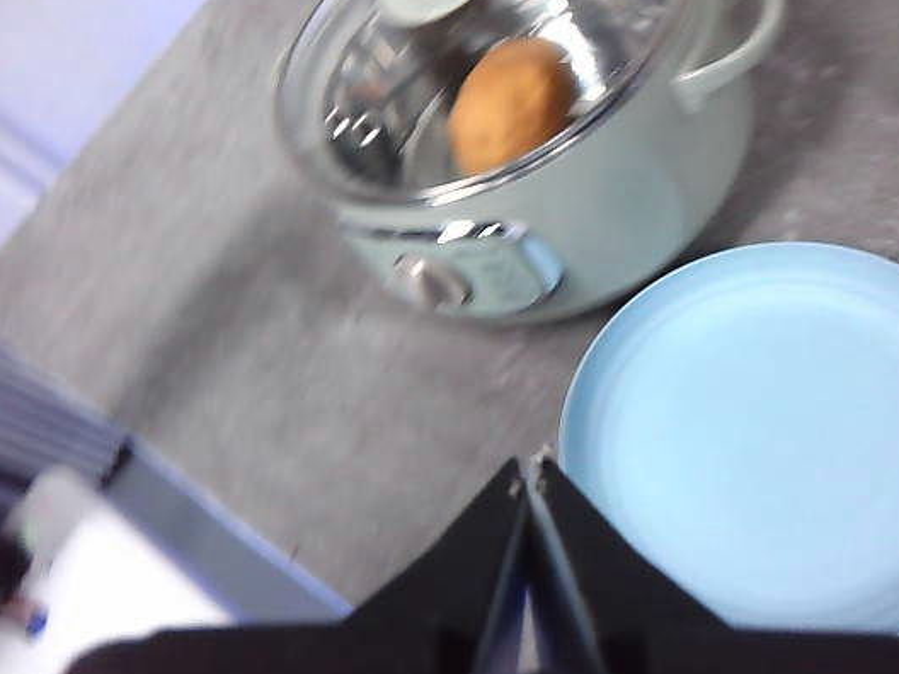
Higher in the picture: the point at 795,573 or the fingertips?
The fingertips

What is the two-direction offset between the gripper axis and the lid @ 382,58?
0.090 m to the left; 0.057 m up

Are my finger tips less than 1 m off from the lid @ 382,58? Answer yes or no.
Yes

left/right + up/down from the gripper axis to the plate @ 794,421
0.128 m to the right; 0.103 m down

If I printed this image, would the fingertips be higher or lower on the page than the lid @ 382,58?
Lower

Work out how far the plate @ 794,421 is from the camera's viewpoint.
0.371 m

